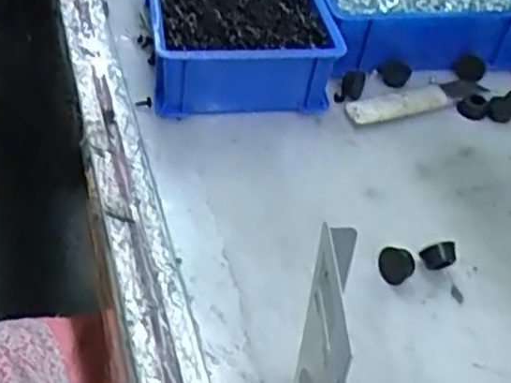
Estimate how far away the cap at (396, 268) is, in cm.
46.4
